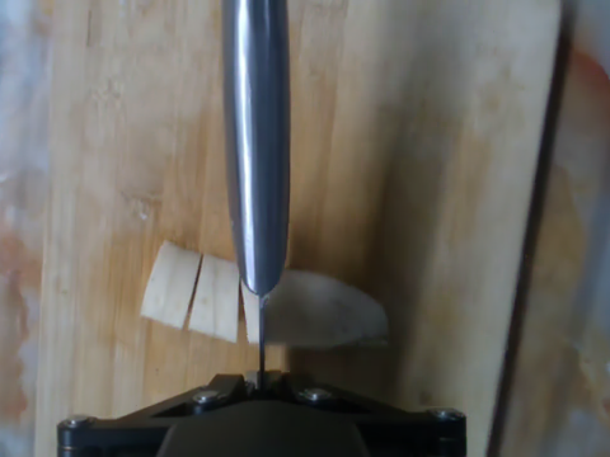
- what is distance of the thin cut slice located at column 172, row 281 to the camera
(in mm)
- The depth is 264 mm.
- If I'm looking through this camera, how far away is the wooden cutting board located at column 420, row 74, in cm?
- The depth is 26.8 cm.
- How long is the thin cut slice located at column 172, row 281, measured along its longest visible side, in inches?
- I'd guess 1.4 in.
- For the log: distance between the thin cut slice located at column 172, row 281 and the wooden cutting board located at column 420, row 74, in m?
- Around 0.150 m, point to point.
